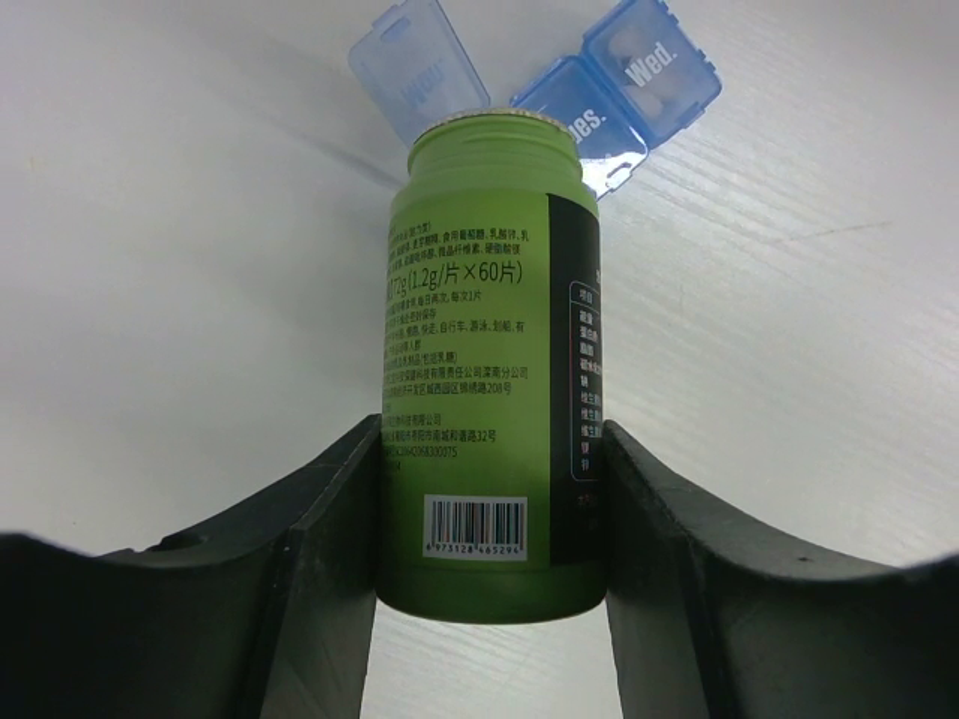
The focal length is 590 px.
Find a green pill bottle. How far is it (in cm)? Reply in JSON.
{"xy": [495, 498], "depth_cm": 10.2}
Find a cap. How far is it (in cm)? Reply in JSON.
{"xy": [411, 63], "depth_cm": 15.3}
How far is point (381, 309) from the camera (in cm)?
19.7
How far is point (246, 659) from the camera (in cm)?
6.4
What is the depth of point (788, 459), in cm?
21.1
